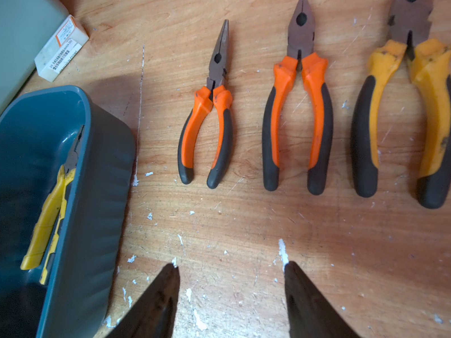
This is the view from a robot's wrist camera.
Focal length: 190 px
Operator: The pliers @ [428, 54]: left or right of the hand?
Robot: Right, judging by the image.
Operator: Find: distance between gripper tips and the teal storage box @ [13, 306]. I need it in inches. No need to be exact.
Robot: About 12 inches from the teal storage box @ [13, 306].
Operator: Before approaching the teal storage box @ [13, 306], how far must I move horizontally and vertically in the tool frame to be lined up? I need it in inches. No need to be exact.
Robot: The in-plane displacement from the gripper axis to the teal storage box @ [13, 306] amounts to 10 inches to the left and 6 inches down.
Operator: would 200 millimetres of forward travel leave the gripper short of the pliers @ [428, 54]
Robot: no
